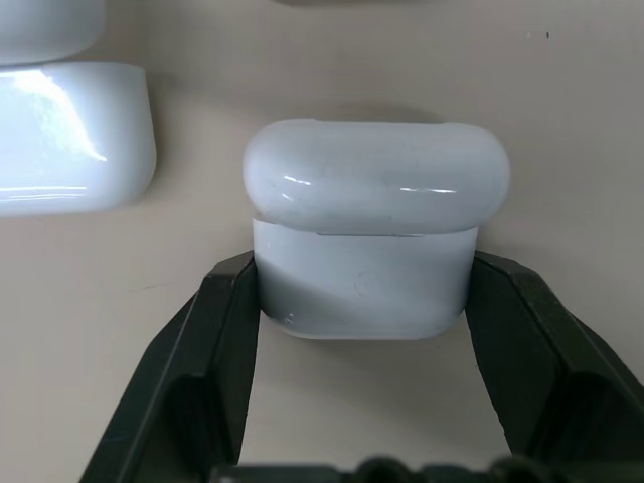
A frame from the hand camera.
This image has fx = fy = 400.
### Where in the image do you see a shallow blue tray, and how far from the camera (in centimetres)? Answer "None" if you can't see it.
None

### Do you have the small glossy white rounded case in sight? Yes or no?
Yes.

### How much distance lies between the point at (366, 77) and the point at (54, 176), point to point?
They're about 6.8 cm apart.

